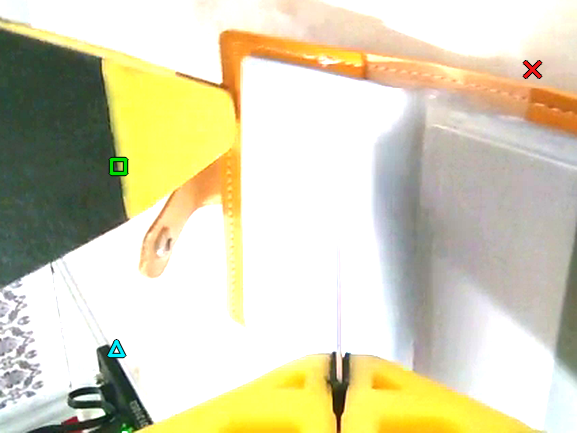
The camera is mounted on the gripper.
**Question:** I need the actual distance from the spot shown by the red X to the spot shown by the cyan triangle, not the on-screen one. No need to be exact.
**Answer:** 46cm

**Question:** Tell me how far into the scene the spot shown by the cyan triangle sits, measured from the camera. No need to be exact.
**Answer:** 49cm

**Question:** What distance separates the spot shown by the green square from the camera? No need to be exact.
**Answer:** 12cm

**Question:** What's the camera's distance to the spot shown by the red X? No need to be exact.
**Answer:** 10cm

